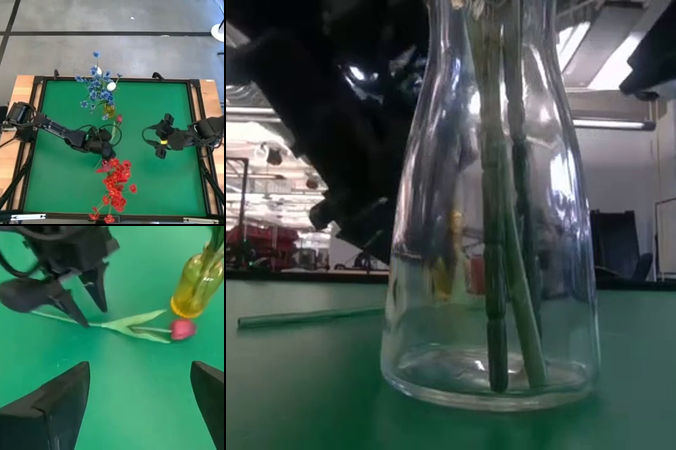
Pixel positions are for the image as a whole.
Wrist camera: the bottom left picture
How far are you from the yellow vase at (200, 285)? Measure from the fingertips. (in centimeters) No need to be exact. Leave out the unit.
25
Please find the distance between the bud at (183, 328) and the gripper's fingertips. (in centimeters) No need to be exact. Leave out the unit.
24
